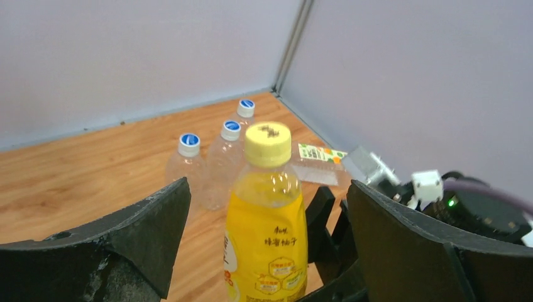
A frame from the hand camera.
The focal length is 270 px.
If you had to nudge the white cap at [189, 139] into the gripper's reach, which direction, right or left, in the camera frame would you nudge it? right
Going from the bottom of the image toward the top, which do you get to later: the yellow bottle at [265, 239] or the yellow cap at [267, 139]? the yellow cap
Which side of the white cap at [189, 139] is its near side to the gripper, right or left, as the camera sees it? right
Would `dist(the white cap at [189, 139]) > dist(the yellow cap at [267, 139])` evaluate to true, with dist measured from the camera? yes
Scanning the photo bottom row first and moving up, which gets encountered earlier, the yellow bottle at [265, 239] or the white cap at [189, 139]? the yellow bottle
